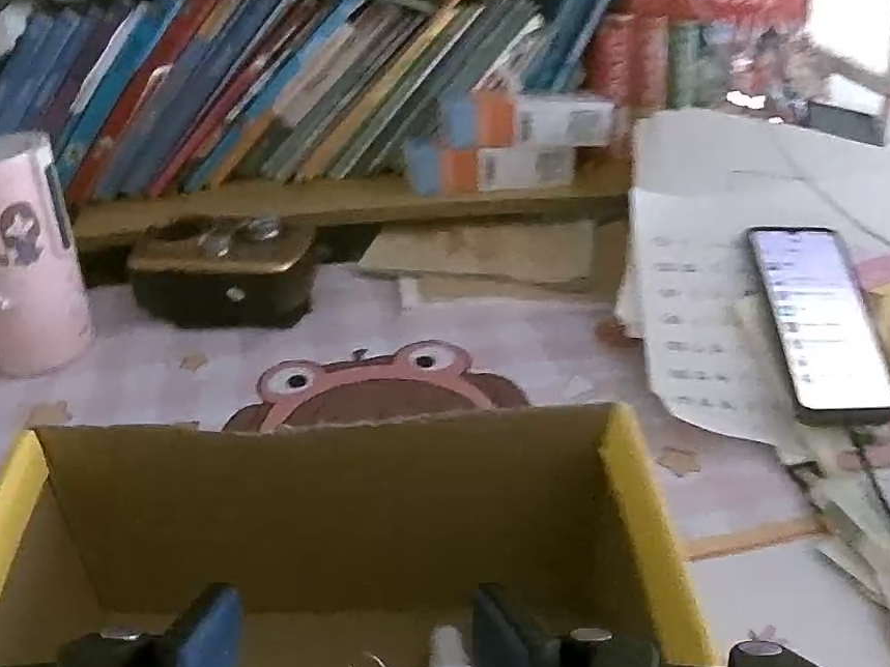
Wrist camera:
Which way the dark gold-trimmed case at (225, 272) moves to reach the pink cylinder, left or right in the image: left.
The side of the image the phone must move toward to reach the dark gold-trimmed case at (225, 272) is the left.
